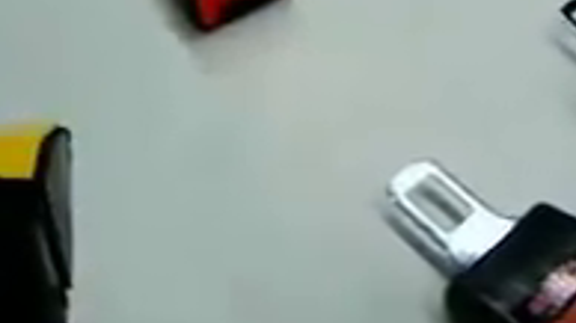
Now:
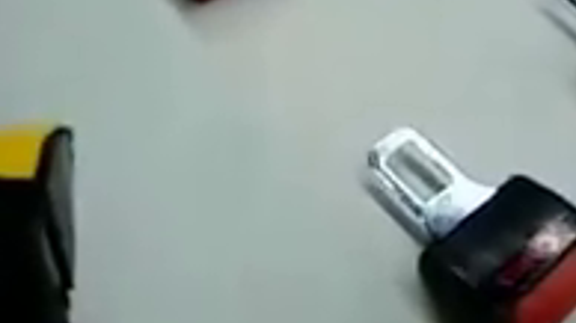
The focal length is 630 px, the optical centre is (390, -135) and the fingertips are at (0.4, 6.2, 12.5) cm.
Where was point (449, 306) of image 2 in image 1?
out of view
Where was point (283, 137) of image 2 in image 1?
[295, 171]
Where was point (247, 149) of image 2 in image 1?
[260, 183]
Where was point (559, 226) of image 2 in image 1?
out of view
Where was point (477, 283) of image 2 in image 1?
[508, 311]
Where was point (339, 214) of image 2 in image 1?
[358, 247]
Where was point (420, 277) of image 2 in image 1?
[445, 306]
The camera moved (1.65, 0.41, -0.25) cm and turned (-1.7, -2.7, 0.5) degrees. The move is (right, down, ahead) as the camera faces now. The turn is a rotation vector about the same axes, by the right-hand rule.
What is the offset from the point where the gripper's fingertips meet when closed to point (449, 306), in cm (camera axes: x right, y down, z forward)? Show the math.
Match in image 1: out of view, so can't triangulate
Estimated depth ≈ 15.5 cm
Right of the camera ≈ 1.8 cm
Down from the camera ≈ 13.3 cm
Offset = (right, down, depth) - fingertips = (1.8, 13.3, 15.5) - (0.4, 6.2, 12.5) = (1.4, 7.1, 3.0) cm
Between the fingers? no
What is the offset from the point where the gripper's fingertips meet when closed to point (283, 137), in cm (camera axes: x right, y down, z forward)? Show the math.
Match in image 1: (295, 171)
Lens distortion: large, but it mostly cancels out here
Corrected for the turn = (295, 171) rotated by (1.7, 2.7, -0.5) degrees = (329, 147)
Parallax in x = 329 - 283 = 46 px
Pixels from centre = 329 - 390 = -61 px
Depth = (focal length * move right - pixels from centre * move ahead) / parallax = (630 * 1.65 - (-61) * (-0.25)) / 46 = (1039.5 - 15.25) / 46 = 1024.25 / 46 = 22.3 cm
Right of the camera ≈ -4.1 cm
Down from the camera ≈ 10.4 cm
Offset = (right, down, depth) - fingertips = (-4.1, 10.4, 22.3) - (0.4, 6.2, 12.5) = (-4.5, 4.2, 9.8) cm
Between the fingers? no
